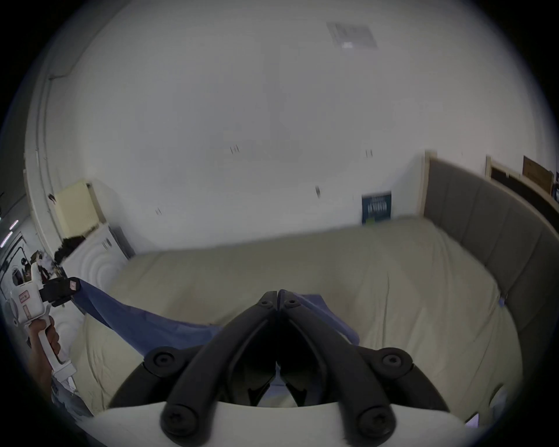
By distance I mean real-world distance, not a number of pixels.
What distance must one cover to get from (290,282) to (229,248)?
0.387 m

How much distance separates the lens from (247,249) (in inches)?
28.56

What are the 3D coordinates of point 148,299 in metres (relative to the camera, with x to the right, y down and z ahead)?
(-0.573, 0.328, 0.521)

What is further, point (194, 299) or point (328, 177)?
point (328, 177)

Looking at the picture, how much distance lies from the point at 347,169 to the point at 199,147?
68.5 centimetres

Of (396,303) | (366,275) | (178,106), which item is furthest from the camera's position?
(178,106)

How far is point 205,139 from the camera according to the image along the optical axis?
635 mm

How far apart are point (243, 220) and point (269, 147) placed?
1.253 ft

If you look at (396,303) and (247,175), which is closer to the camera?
(396,303)

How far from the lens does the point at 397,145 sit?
0.612 meters

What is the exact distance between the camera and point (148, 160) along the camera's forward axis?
660 mm

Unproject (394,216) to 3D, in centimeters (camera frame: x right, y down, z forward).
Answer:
(59.9, -3.6, 73.2)

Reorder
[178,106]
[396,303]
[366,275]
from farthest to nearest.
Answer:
[178,106] > [366,275] > [396,303]

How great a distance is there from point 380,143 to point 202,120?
814 mm

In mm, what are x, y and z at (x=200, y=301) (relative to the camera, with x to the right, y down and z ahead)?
(-278, 271, 494)

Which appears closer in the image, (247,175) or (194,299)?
(194,299)

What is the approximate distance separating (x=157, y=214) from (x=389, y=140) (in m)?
1.324

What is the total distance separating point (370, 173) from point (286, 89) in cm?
53.3

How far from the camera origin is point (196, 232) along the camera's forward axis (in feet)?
2.859

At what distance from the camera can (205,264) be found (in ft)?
2.247

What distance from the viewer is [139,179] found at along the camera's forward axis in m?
0.706

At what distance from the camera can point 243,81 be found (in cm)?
51.0

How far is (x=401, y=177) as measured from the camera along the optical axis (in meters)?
0.687
